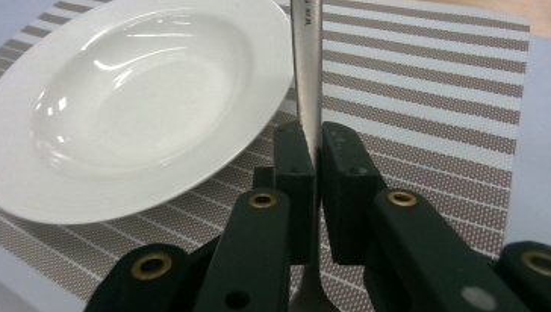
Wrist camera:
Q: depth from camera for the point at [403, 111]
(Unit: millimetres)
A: 209 mm
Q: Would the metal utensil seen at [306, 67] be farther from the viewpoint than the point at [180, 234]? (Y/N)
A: N
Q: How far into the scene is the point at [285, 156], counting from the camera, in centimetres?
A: 8.6 cm
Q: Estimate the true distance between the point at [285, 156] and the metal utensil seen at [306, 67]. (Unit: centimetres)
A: 3.3 cm
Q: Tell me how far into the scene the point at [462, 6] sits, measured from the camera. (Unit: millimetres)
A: 259 mm
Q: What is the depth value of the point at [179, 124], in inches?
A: 8.8 in
